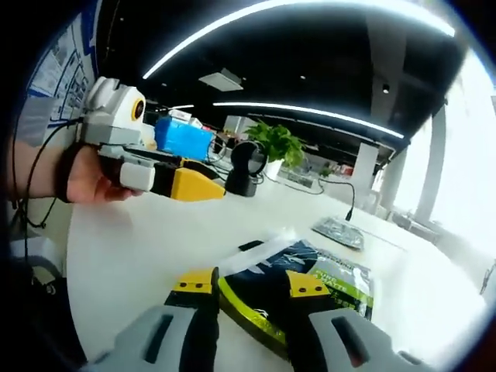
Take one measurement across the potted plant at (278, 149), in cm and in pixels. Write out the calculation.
Real span: about 25.8 cm
Edges: (266, 124), (287, 166)
Span in pixels = sqrt((287 - 266)^2 + (166 - 124)^2) = 47 px
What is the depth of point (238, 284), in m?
0.106
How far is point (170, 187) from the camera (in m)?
0.129
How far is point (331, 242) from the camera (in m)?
0.271
